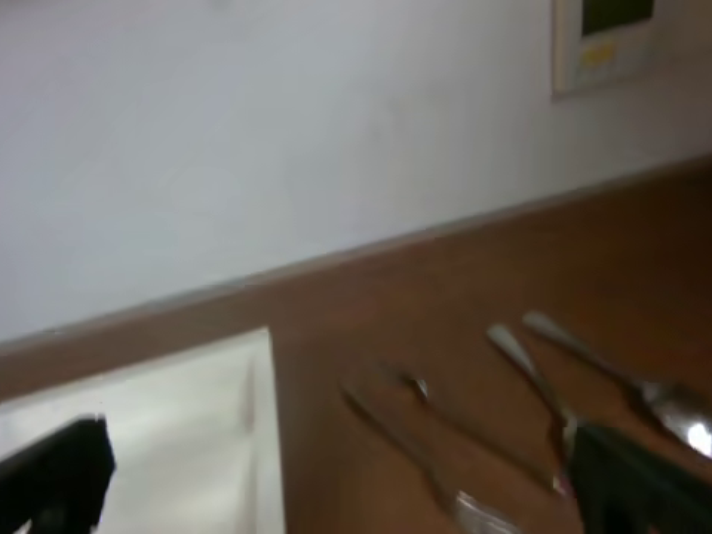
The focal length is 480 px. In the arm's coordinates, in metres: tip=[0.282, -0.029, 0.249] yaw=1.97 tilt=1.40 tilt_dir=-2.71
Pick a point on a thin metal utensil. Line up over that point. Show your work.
Thin metal utensil: pixel (674, 402)
Spot straight below the gripper: below the picture
Gap right in the picture ~ 0.195 m
Gap up in the picture ~ 0.171 m
Picture right, in the arm's axes = (cos(yaw), sin(yaw)) = (cos(1.97), sin(1.97)) = (-0.389, 0.921)
Picture up, in the arm's axes = (-sin(yaw), cos(yaw)) = (-0.921, -0.389)
Move = gap right * picture right + gap up * picture up = 0.195 * (-0.389, 0.921) + 0.171 * (-0.921, -0.389) = (-0.233, 0.113) m
Goal = tip + move = (0.282, -0.029) + (-0.233, 0.113) = (0.049, 0.084) m
Distance to move = sqrt((-0.233)**2 + 0.113**2) = 0.259 m
Lined up before moving (within 0.02 m)? 0.259 >= 0.02, so no
